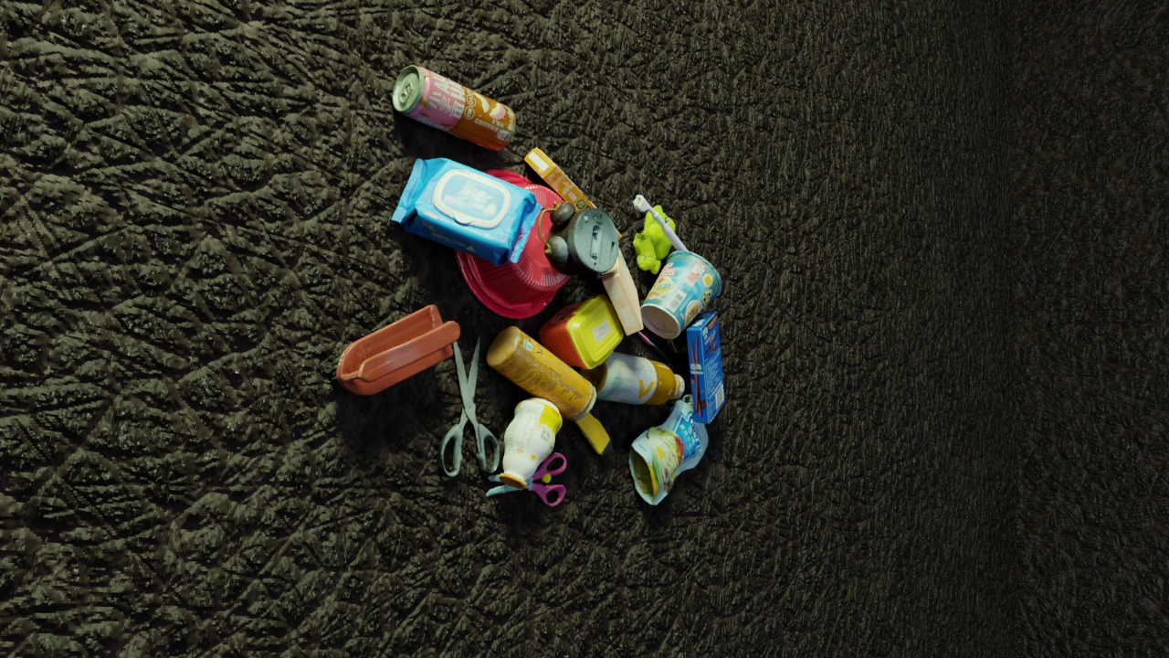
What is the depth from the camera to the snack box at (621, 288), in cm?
115.3
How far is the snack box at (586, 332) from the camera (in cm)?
110.6
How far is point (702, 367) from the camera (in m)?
1.289
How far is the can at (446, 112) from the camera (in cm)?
99.5
